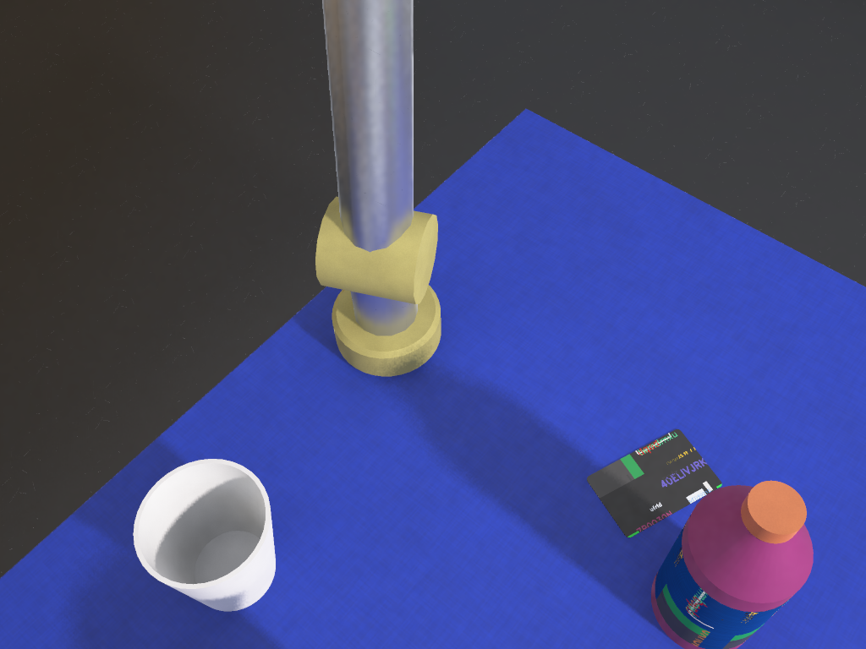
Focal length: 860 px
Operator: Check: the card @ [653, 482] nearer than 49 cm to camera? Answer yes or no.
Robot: No.
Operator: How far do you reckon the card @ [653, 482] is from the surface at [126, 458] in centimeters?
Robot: 120.2
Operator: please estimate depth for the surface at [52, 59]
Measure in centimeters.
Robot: 224.2
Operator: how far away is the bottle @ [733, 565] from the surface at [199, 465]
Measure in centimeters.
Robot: 33.0
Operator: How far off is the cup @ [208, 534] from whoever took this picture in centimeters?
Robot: 61.2
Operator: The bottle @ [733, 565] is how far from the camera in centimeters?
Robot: 46.9
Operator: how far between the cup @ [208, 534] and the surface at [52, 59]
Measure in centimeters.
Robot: 201.4
